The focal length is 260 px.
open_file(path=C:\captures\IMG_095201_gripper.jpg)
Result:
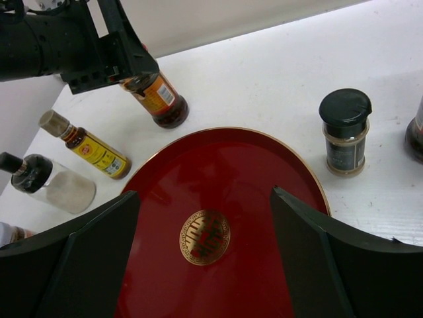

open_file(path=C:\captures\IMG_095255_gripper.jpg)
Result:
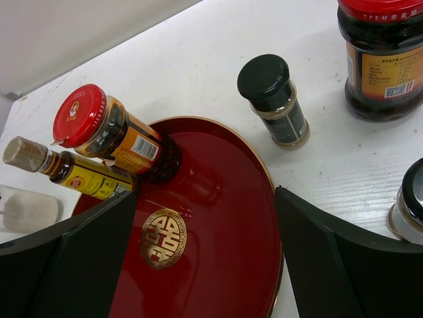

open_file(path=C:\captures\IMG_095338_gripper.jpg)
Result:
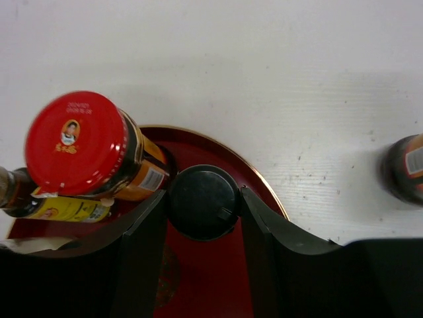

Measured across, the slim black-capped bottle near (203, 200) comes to 1.6 inches.
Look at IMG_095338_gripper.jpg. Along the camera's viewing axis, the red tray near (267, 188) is 9.5 inches out.
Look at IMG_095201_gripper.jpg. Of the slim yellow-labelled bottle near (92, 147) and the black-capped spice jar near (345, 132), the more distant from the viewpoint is the slim yellow-labelled bottle.
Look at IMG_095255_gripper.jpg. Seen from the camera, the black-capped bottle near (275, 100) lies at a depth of 7.9 inches.
